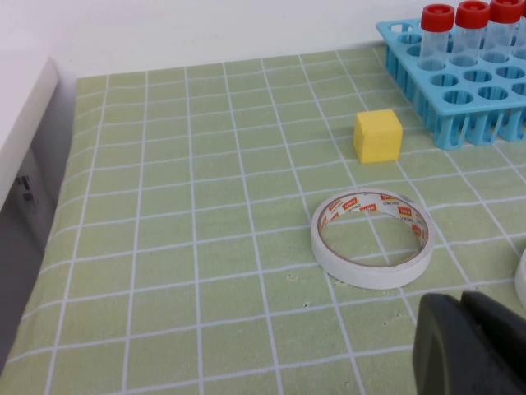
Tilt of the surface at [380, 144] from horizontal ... 90°
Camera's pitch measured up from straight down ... 50°
